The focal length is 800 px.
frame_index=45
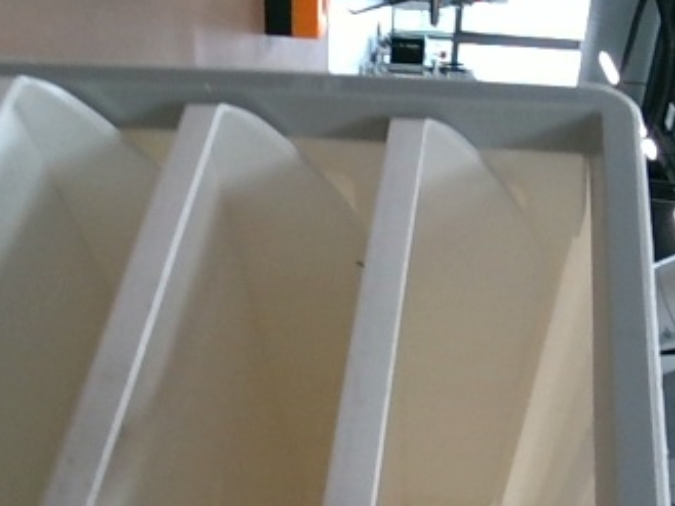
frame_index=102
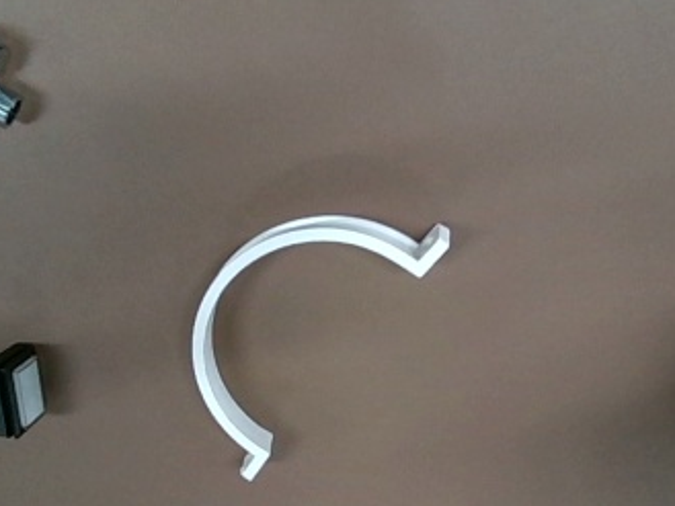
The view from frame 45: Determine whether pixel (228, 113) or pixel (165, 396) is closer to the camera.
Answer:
pixel (165, 396)
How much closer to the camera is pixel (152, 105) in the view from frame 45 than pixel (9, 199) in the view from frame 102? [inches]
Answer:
7.3
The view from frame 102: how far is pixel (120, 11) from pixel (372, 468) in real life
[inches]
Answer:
12.0
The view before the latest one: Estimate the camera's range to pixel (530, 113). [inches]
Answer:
10.1
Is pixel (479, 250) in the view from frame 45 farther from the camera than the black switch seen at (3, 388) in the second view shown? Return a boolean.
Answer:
False
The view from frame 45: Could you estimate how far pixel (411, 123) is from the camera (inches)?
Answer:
10.1
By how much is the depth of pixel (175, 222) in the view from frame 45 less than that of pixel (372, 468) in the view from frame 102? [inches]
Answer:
10.7
